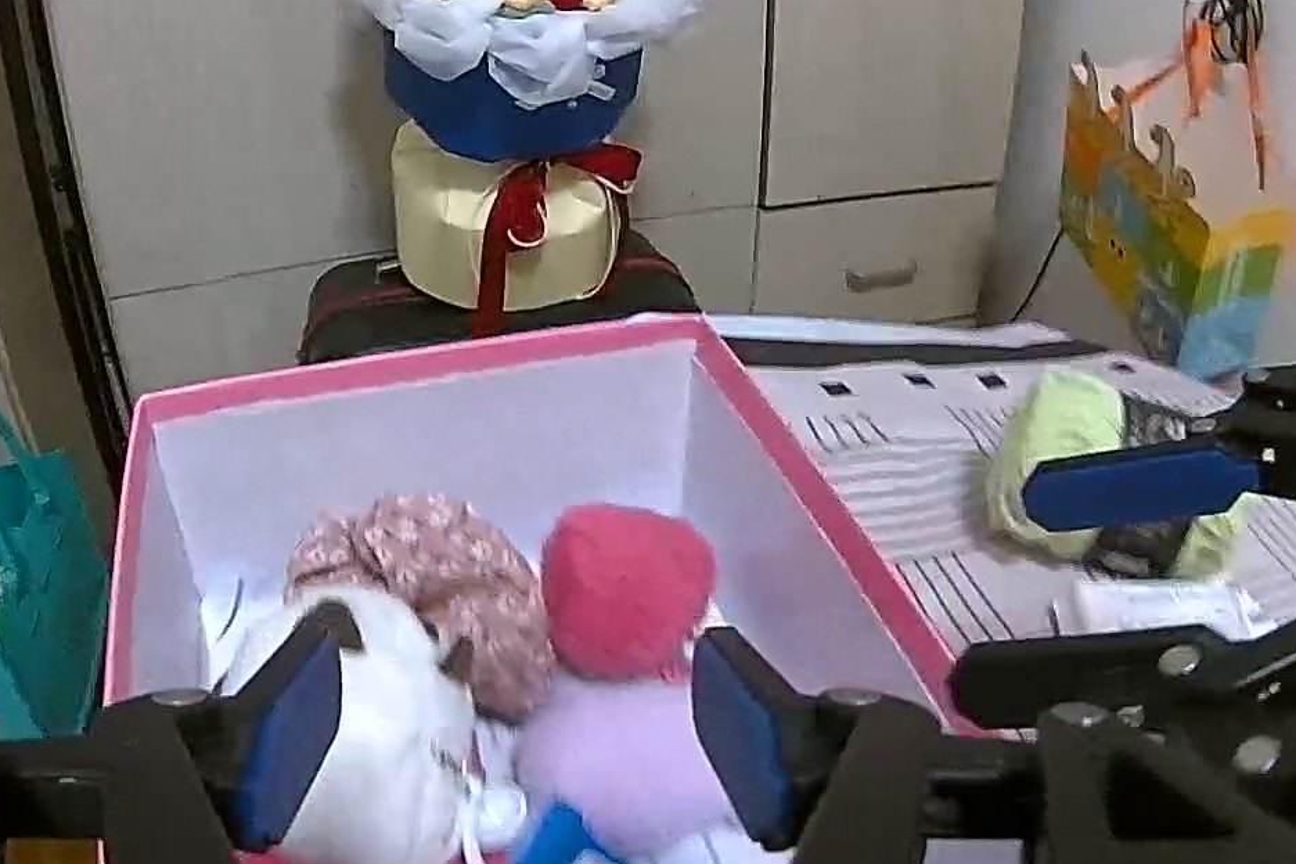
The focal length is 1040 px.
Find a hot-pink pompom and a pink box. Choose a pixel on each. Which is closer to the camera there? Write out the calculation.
Hot-pink pompom: pixel (627, 586), depth ≈ 31.5 cm
Pink box: pixel (420, 374), depth ≈ 36.0 cm
Comparison: 31.5 < 36.0
Closer to the camera: hot-pink pompom
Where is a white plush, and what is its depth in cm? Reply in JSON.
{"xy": [392, 745], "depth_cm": 25.8}
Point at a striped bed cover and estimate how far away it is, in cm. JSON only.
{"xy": [939, 441], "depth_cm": 49.5}
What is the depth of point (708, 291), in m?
1.156
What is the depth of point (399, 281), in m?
0.935
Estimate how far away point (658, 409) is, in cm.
38.7
